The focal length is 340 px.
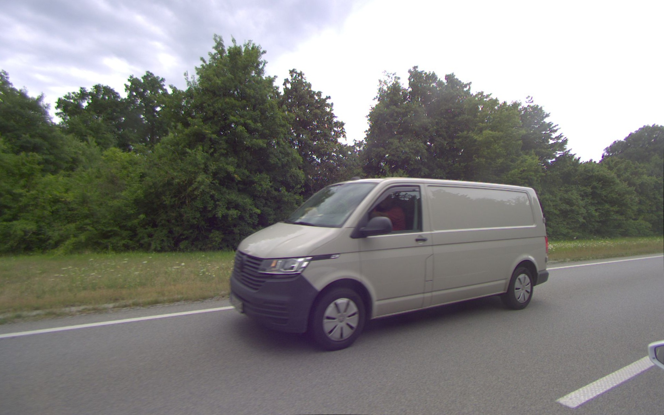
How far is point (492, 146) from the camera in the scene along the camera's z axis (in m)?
24.8

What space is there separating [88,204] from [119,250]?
2354 mm

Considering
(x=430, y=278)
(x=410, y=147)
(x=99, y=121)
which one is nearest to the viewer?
(x=430, y=278)

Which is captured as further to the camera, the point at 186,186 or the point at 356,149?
the point at 356,149

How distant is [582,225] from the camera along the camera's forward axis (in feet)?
102

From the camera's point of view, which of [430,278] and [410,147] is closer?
[430,278]

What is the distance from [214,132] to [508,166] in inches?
815

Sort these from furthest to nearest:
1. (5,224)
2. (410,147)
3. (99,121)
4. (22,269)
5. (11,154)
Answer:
1. (99,121)
2. (410,147)
3. (11,154)
4. (5,224)
5. (22,269)

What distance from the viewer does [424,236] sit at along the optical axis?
4.35m

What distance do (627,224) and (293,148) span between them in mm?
34555

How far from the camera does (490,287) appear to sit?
16.5ft

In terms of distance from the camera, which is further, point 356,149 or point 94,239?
point 356,149

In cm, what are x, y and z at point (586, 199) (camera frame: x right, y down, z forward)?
(2411, -100, 3267)

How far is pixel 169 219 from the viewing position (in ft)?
51.5

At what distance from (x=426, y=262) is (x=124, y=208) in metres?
16.4

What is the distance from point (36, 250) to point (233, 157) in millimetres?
8792

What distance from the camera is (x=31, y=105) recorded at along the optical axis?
33498 mm

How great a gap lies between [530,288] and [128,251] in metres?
14.9

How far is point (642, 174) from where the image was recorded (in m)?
36.7

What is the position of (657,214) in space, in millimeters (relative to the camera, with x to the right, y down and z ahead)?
(34663, 485, 36537)

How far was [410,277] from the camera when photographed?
4.26m

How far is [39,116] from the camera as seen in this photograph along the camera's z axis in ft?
110

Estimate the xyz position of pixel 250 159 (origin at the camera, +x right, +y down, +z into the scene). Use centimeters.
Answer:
(-446, -259, 1814)
